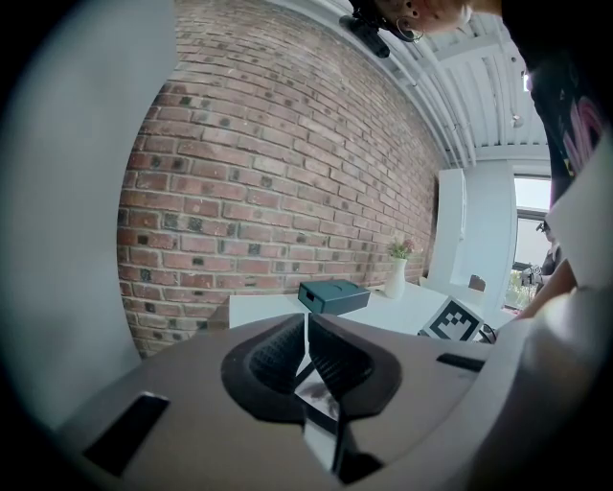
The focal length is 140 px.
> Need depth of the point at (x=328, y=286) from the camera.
From where the picture was taken, the point at (x=328, y=286) is about 21.5 inches away.
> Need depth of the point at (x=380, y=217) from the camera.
From where the picture was taken, the point at (x=380, y=217) is about 32.2 inches away.
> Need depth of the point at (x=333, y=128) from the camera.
From where the picture was taken, the point at (x=333, y=128) is about 22.5 inches away.
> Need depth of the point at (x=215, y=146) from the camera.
From where the picture was taken, the point at (x=215, y=146) is about 14.6 inches away.
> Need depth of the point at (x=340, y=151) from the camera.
From where the picture was taken, the point at (x=340, y=151) is about 24.0 inches away.
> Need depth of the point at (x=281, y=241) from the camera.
From where the picture was taken, the point at (x=281, y=241) is about 21.0 inches away.
